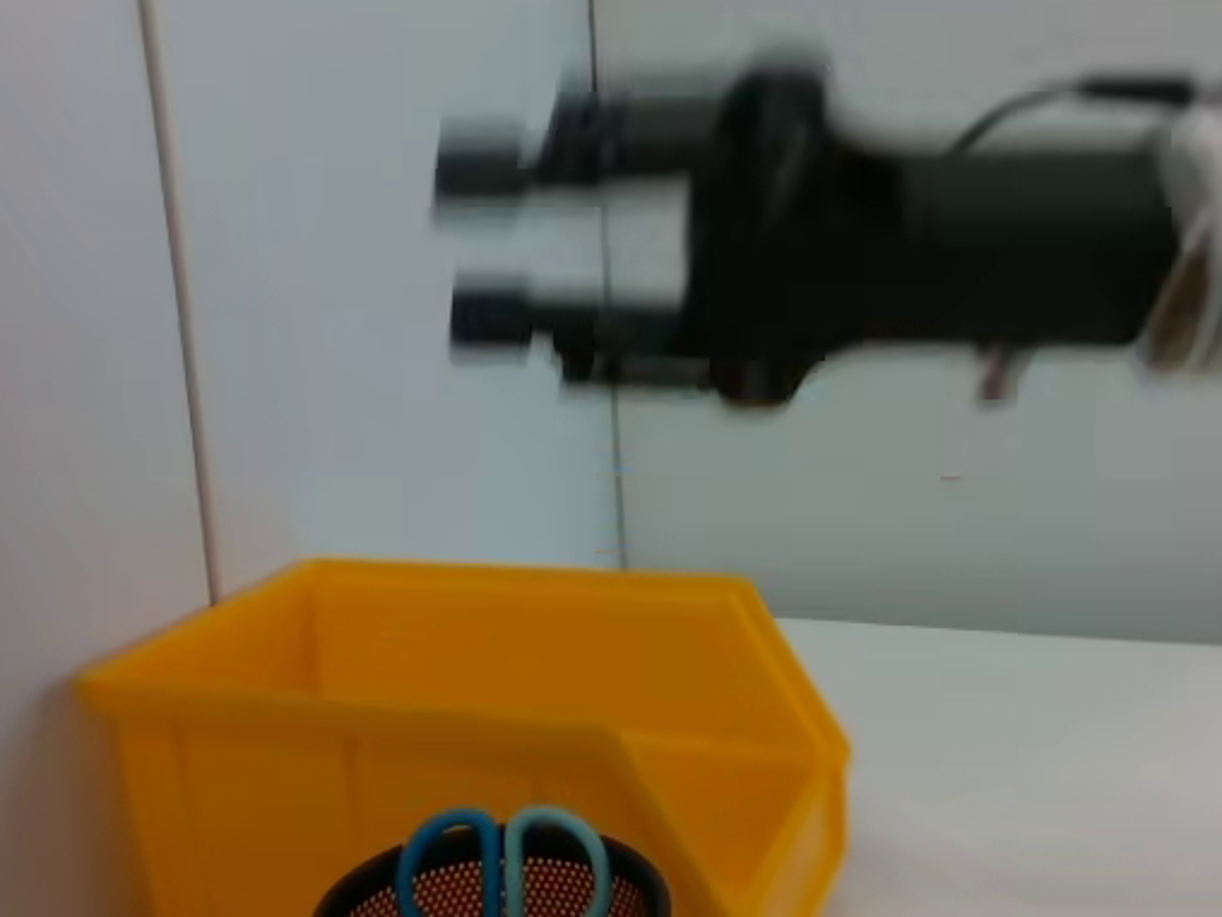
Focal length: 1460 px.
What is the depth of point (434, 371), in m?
0.692
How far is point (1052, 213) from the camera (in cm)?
37.2
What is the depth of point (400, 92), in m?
0.650
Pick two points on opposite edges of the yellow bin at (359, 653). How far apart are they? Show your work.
Physical size ~ 24.1 cm
Opposite edges: (128, 788), (843, 788)
Apparent size = 843 - 128 = 715 px
